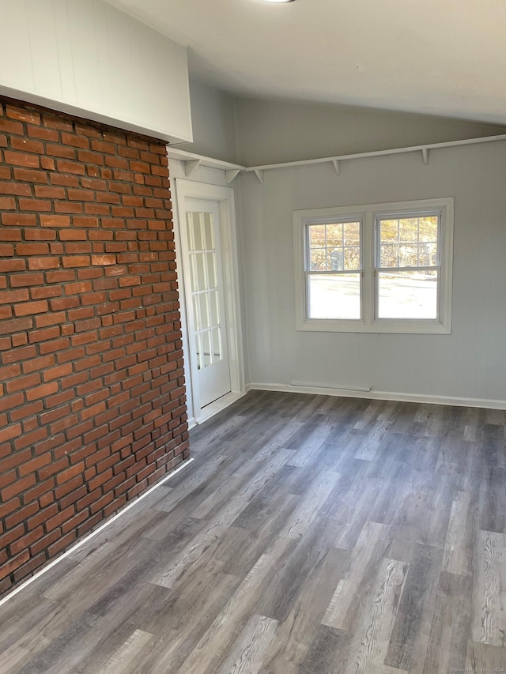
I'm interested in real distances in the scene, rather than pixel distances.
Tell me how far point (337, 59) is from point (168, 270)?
1761 mm

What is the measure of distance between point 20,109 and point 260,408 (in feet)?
11.0

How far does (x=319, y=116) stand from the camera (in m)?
4.75

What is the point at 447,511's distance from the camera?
9.39 feet

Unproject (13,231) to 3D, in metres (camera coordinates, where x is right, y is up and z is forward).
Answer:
(-1.15, 0.51, 2.30)

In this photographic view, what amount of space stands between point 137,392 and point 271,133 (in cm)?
322

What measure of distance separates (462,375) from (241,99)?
3.59 m

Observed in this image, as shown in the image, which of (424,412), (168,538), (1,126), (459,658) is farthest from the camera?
(424,412)

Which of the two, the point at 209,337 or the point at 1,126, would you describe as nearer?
the point at 1,126

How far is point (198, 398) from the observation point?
453cm

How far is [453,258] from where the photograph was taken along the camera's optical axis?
175 inches

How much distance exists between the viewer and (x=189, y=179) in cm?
427

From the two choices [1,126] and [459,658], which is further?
[1,126]

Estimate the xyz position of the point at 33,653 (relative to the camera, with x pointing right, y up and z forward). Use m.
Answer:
(-0.91, -1.32, 1.99)

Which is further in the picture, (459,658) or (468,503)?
(468,503)

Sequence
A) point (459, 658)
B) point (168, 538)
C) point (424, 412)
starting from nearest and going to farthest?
point (459, 658) < point (168, 538) < point (424, 412)

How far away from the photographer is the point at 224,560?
253 centimetres

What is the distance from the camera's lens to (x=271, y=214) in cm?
515

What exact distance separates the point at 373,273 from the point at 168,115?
2532mm

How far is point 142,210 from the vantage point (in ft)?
10.5

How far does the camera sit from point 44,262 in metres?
2.46

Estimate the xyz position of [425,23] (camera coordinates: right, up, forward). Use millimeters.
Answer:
(802, 1456, 2217)

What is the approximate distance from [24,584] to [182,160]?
10.8 feet
